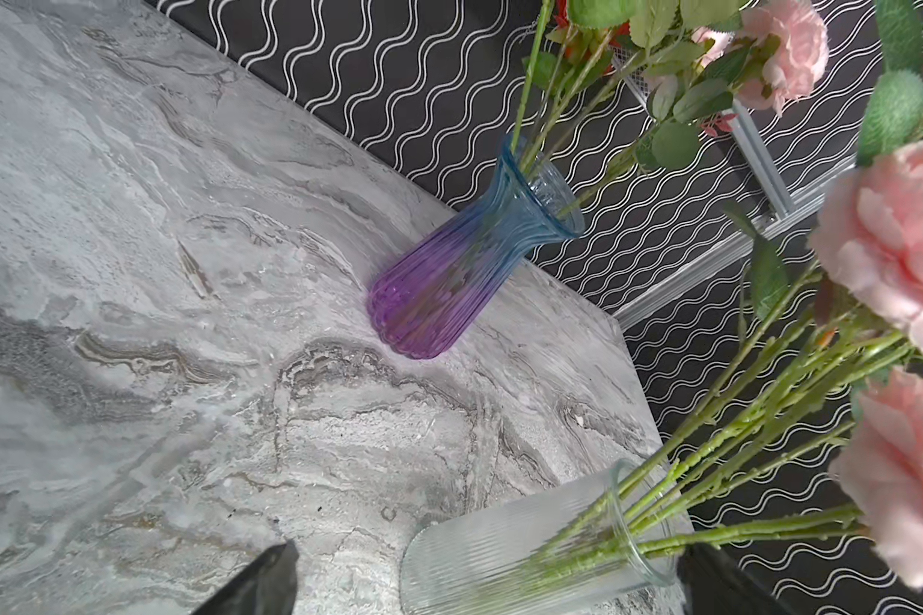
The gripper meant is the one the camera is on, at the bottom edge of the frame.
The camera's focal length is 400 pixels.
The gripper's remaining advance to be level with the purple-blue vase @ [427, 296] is 11.8 in.
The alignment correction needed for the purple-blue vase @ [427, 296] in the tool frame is 2.2 in to the left and 2.0 in down.
